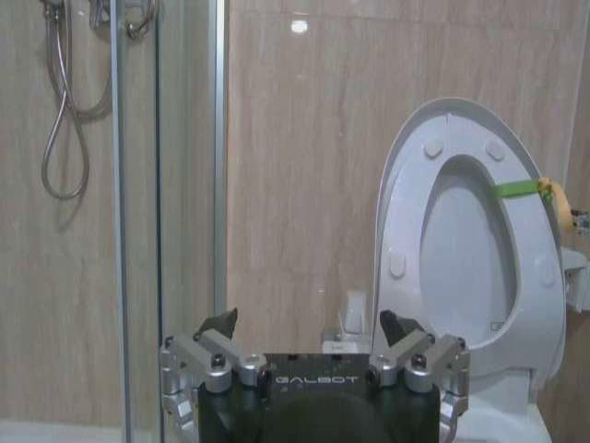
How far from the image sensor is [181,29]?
0.73 m

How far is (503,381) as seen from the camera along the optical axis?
639mm

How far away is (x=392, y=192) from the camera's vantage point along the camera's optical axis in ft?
2.12

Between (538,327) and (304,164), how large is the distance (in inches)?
25.94

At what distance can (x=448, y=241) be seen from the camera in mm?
680

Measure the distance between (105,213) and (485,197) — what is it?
1.09 metres

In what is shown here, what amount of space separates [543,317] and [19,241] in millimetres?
1463

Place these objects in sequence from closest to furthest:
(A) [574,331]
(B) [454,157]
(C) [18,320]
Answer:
(B) [454,157]
(A) [574,331]
(C) [18,320]

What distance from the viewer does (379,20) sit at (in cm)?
89.2

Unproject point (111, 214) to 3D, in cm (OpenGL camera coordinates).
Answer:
(-60.6, 2.5, -97.3)

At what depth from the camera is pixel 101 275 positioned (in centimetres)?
98.7

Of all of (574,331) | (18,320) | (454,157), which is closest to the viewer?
(454,157)

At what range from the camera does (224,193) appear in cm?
95.8

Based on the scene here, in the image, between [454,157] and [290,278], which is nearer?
[454,157]

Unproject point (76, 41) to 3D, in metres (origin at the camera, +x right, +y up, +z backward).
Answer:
(-0.688, 0.430, -0.929)

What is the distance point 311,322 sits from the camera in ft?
3.23

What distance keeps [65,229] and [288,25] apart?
870 mm

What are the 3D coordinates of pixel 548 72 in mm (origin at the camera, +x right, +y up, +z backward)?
(772, 349, -900)

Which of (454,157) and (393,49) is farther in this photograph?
(393,49)

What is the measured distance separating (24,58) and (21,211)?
0.36 metres

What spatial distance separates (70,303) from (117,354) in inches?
7.86

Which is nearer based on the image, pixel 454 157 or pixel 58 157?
pixel 454 157

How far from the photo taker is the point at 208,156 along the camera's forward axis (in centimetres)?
90.4
